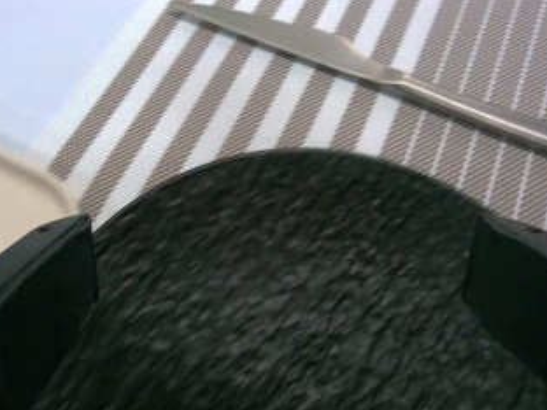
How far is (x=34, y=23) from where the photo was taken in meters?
0.195

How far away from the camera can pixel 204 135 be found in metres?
0.177

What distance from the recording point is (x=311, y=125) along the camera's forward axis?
18.2cm

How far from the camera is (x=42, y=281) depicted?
6.6 cm

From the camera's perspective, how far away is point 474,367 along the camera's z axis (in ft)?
0.446

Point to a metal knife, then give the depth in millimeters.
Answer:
[400, 77], 189 millimeters

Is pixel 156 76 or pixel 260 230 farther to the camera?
pixel 156 76

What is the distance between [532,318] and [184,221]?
0.106 m

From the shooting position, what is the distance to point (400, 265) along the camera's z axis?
14.4cm

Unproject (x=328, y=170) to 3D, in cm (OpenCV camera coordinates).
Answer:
(2.1, -1.3, 15.0)

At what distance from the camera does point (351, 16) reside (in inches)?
8.20

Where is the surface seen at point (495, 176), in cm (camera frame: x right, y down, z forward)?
(9.9, -1.3, 17.8)

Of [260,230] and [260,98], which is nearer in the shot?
[260,230]

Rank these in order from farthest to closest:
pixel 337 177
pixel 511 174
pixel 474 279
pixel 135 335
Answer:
pixel 511 174, pixel 337 177, pixel 135 335, pixel 474 279

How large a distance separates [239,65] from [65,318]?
15.4 cm

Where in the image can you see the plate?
(284, 284)

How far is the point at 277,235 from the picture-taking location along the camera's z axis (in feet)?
0.474

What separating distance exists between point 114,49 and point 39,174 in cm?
7.9

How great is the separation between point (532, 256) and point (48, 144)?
0.186 m
